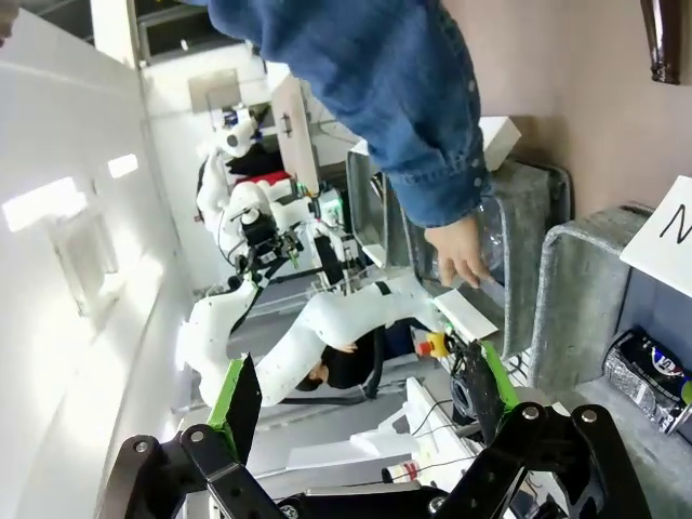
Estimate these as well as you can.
So how far away from us is point (87, 387) in this picture (inches)? No need to be exact. Write numbers in words.
Eighty-seven inches

So how far away from us is point (543, 427) in this picture (inches)? No need to be exact. Write numbers in words.
Four inches

So how far away from us is point (102, 131) in this picture (inches)? No need to be exact. Write numbers in words.
One hundred thirty-six inches

So how far away from us is point (675, 158) in this picture (inches)? No need to be exact. Write numbers in words.
Nine inches

So how far away from us is point (660, 465) in this picture (inches)? No need to be exact. Write numbers in words.
Ten inches

So how far away from us is point (148, 378) in this picture (inches)? No need to be exact. Write numbers in words.
One hundred thirty inches

Depth reading at point (639, 323) (inches)? No need to be exact. Write numbers in words.
Twelve inches

